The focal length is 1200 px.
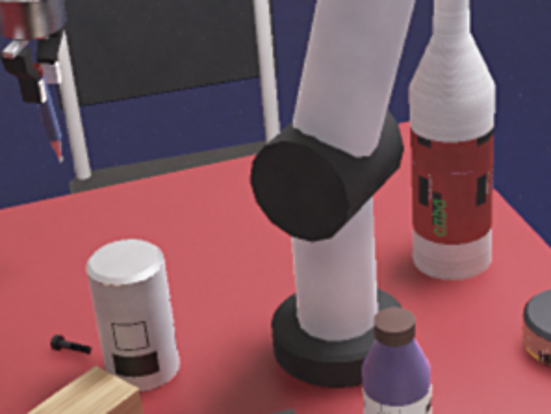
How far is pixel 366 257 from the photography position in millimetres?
1008

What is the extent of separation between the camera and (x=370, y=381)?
0.88m

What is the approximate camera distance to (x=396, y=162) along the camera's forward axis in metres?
0.99

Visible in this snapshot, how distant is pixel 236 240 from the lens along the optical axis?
1.25m

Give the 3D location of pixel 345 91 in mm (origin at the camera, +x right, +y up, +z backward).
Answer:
(52, 86, -901)

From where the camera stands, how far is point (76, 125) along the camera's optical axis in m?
2.26

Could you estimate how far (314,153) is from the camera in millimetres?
923

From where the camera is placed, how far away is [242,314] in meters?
1.14

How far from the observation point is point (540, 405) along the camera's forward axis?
99.8 centimetres
